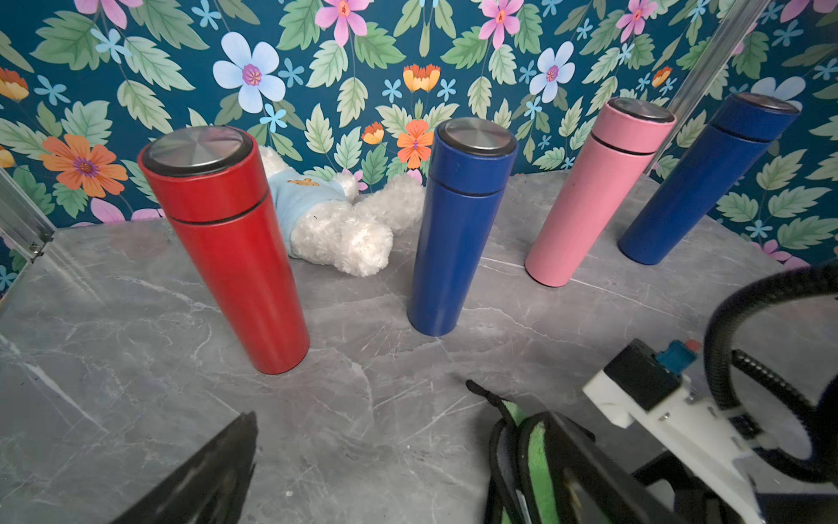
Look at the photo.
(1) Give the fingertip-relative position of the red thermos at (227, 245), gripper frame. [inches] Round it. Reply in plain English.
Solution: Should be 5 inches left, 0 inches up and 5 inches forward.
